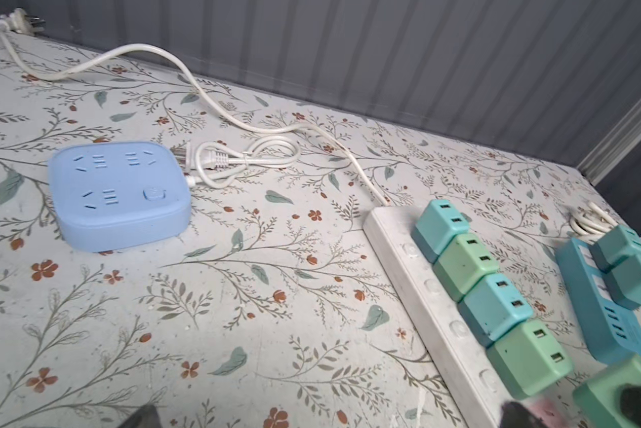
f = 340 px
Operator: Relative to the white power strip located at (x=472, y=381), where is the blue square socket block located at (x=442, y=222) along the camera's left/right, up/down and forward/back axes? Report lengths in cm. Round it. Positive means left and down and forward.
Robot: [1, -12, 5]
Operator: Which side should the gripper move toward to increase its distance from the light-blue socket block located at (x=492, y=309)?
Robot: left
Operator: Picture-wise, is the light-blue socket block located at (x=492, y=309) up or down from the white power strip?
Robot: up
